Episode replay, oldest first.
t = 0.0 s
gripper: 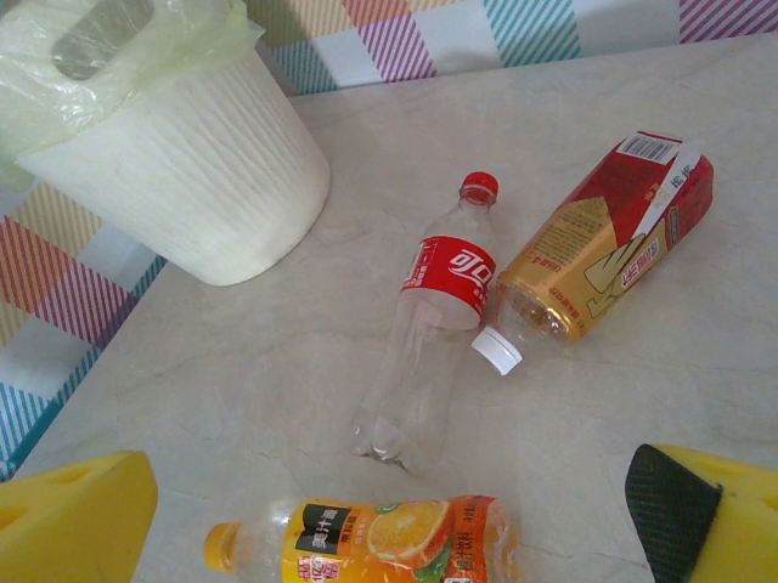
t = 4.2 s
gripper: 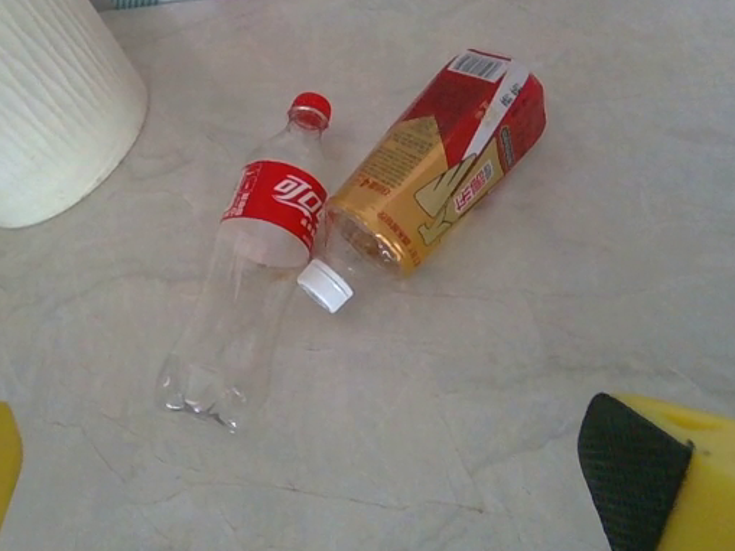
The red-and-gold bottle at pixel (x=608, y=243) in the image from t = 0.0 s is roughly 0.067 metres across.
